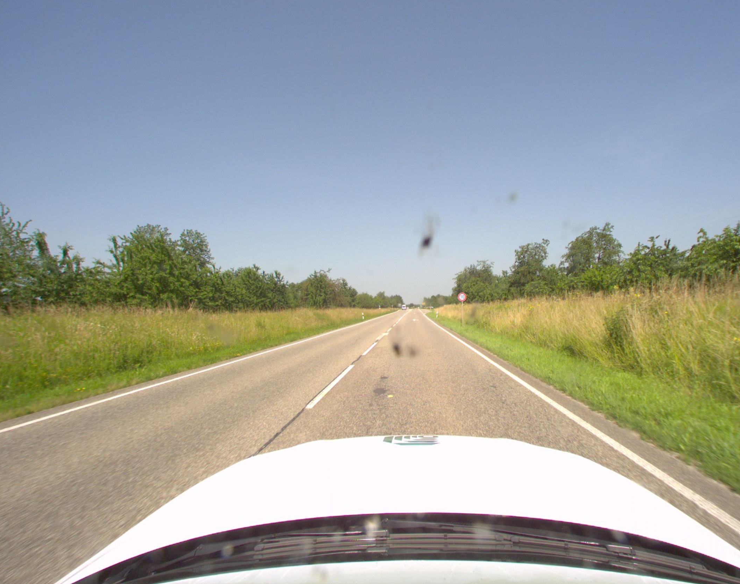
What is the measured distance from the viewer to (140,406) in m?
6.06

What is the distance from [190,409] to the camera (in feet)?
18.6

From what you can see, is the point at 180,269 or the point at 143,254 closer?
the point at 143,254

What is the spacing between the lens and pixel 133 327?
40.4 ft

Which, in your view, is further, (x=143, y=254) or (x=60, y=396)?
(x=143, y=254)

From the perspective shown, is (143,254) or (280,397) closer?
(280,397)

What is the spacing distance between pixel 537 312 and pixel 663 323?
946 centimetres

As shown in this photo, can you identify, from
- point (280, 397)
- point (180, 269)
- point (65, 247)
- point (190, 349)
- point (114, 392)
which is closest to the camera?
point (280, 397)

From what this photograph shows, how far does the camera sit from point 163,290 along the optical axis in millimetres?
29066

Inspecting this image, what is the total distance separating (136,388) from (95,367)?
2.67m

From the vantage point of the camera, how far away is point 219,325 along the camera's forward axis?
17.0 meters

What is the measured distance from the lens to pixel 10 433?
16.1ft

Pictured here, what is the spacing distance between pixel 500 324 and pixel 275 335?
12269mm

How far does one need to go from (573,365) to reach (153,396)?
8.74 meters

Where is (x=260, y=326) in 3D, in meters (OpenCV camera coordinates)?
(-6.10, 1.98, 20.08)

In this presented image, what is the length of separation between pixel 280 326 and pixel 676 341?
21.0 m

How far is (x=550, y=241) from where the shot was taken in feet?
160

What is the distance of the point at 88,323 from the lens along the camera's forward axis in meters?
11.6

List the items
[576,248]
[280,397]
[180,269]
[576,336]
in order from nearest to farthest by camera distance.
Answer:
[280,397] < [576,336] < [180,269] < [576,248]

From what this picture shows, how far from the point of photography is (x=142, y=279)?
24.4 m

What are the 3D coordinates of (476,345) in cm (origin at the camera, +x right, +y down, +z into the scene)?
(429, 211, 1294)

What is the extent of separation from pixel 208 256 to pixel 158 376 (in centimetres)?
4981

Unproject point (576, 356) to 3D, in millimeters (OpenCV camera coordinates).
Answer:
(5802, 1790, 8814)
